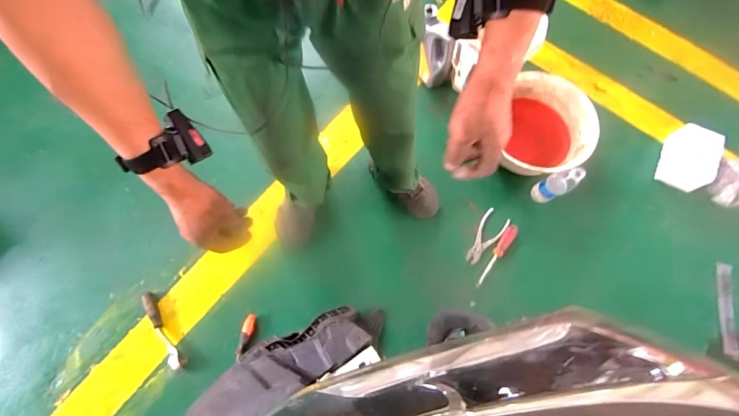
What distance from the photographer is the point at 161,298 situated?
3.460 feet

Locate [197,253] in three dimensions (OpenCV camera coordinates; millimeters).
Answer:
(-519, 137, 1122)

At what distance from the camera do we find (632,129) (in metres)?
1.288

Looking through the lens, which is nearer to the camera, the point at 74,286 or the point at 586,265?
the point at 74,286

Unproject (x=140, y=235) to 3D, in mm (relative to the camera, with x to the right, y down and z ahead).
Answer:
(-686, 82, 1105)

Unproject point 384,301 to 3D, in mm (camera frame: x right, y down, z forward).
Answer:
(42, 271, 1108)

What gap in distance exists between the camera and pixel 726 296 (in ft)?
3.707

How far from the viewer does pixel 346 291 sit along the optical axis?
43.16 inches

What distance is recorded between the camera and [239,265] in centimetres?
110.7

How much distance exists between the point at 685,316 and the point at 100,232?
5.567ft

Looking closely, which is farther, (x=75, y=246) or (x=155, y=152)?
(x=75, y=246)

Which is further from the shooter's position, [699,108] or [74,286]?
[699,108]

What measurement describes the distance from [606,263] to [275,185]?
1.039 m

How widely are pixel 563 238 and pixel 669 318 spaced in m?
0.334

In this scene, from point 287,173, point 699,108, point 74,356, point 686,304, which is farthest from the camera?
point 699,108

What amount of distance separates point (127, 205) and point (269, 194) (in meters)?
0.426

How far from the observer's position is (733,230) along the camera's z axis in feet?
3.877

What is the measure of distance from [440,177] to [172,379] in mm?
970

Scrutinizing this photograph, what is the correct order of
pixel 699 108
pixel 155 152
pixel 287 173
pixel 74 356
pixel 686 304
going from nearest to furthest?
pixel 155 152 < pixel 287 173 < pixel 74 356 < pixel 686 304 < pixel 699 108

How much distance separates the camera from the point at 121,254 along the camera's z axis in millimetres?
1085

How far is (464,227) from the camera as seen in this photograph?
1193 millimetres

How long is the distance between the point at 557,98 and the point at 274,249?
3.297 feet

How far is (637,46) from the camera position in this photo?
137.5 cm
